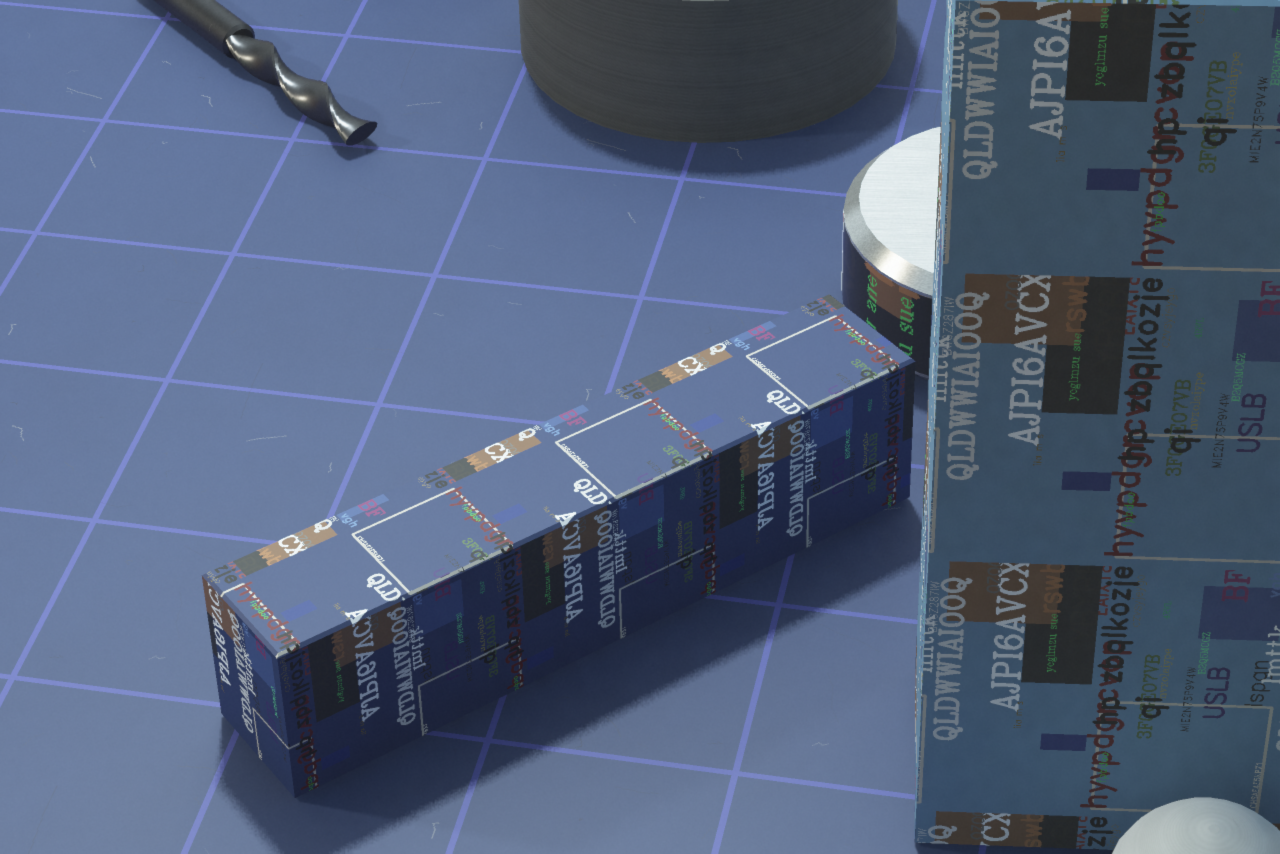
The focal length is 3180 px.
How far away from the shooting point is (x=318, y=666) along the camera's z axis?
0.704 metres

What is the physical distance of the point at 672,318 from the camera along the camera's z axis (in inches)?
33.94

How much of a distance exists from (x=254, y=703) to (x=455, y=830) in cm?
5.4

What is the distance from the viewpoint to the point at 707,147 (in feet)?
3.039

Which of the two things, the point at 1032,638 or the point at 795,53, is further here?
the point at 795,53

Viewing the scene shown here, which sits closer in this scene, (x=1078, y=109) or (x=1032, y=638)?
(x=1078, y=109)

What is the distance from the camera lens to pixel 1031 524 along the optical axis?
647 mm

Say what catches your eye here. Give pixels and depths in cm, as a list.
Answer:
- box (557, 541): 73.0 cm

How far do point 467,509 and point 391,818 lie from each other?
0.073 meters

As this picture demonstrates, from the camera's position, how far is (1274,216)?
596 millimetres

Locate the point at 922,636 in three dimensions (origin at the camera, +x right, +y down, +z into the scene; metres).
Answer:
(0.061, 0.045, 0.688)

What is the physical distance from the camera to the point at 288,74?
944 millimetres

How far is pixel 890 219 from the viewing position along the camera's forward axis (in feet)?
2.741

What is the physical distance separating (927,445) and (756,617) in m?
0.093

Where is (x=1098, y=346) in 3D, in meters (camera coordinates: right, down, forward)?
(0.089, -0.016, 0.618)

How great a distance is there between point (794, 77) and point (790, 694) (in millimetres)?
239

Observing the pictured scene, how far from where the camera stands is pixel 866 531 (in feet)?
2.597

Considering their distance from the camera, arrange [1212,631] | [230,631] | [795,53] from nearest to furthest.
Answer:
1. [1212,631]
2. [230,631]
3. [795,53]
